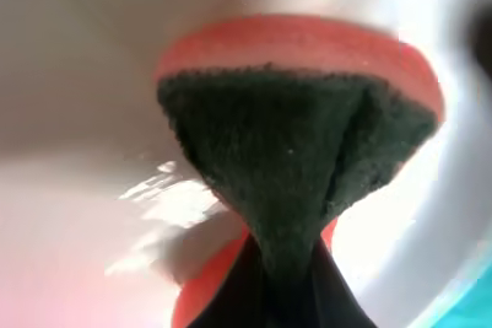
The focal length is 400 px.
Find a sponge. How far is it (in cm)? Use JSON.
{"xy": [301, 98], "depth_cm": 6.9}
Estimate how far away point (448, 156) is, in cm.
11.7
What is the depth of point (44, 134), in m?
0.084
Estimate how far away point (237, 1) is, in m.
0.081
